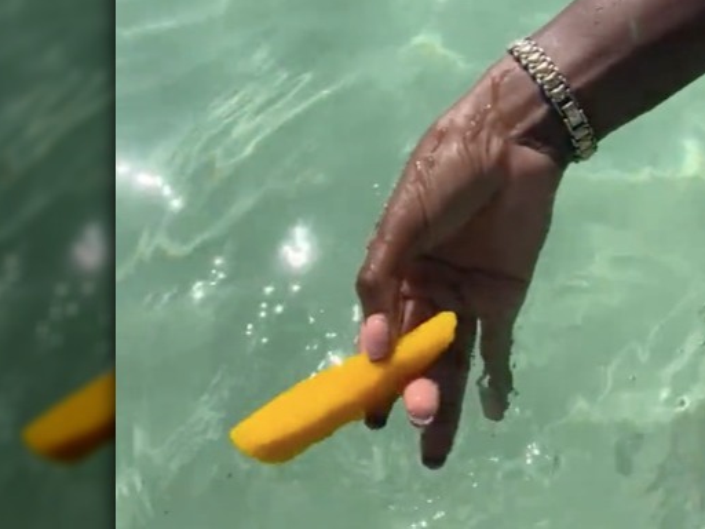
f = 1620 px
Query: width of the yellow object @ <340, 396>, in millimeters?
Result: Maybe 26 mm.
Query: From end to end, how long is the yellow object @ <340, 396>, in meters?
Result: About 0.12 m.
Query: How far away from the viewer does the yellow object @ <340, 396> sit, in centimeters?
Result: About 75 cm.
